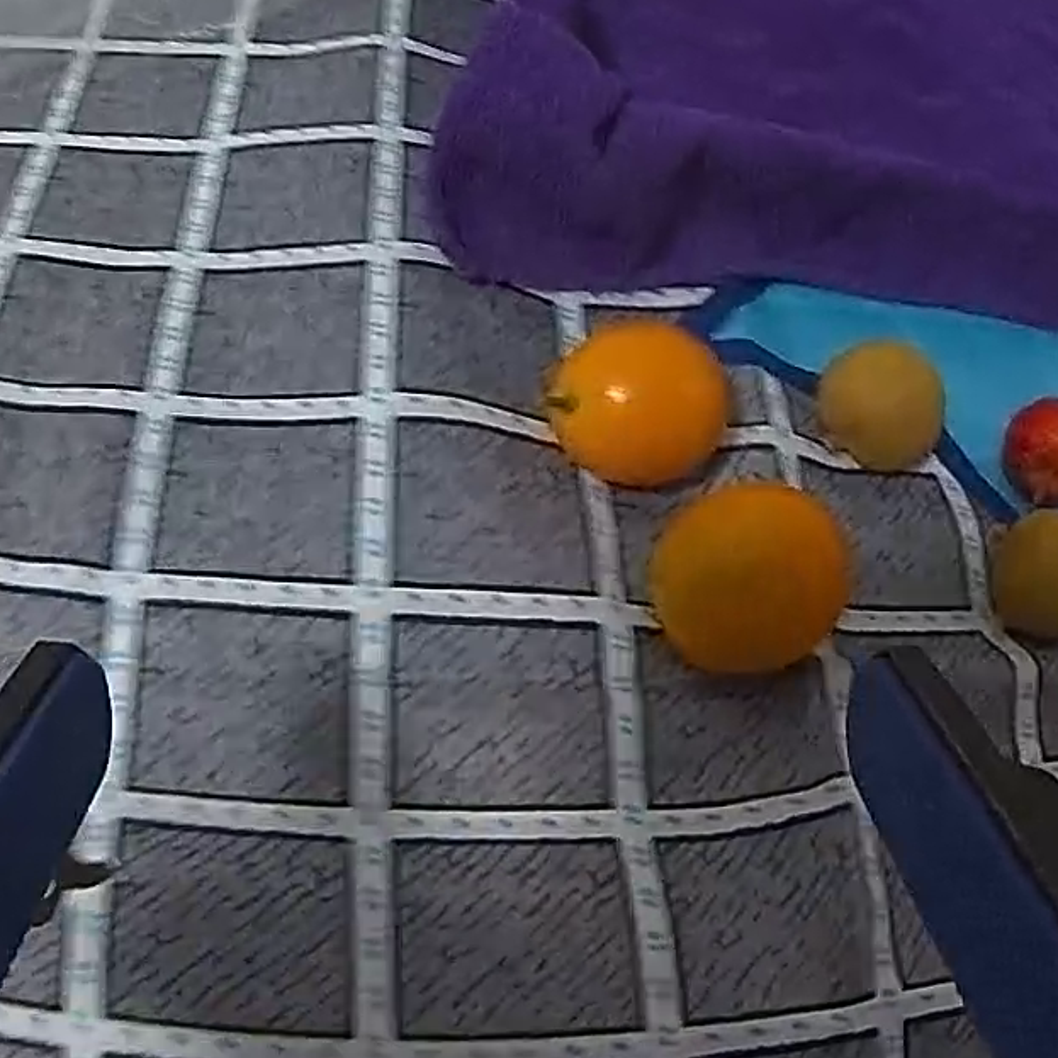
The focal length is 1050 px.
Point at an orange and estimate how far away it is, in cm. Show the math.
Position in the image: (746, 571)
Edge pixels: (748, 479), (748, 673)
Apparent span = 673 − 479 = 194 px
Actual span ≈ 3.3 cm
Distance = focal length × actual span / apparent span = 1050 × 3.3 / 194 = 17.9 cm
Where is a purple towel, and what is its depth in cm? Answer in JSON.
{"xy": [754, 50], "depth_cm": 29.6}
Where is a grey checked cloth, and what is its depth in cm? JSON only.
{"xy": [500, 1023], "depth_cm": 13.2}
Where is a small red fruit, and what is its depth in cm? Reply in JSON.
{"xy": [1048, 440], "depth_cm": 20.3}
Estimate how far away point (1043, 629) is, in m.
0.18
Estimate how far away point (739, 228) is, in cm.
22.6
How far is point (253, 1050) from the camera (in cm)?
12.5
